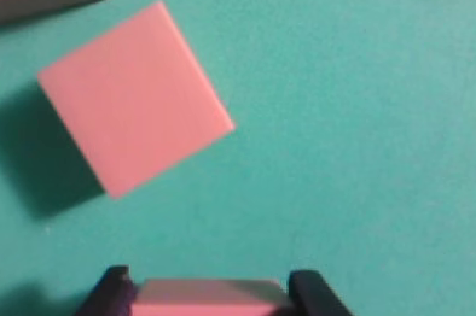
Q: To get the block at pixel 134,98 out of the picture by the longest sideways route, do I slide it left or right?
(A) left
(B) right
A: B
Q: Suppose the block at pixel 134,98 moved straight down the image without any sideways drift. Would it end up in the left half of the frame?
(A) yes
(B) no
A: A
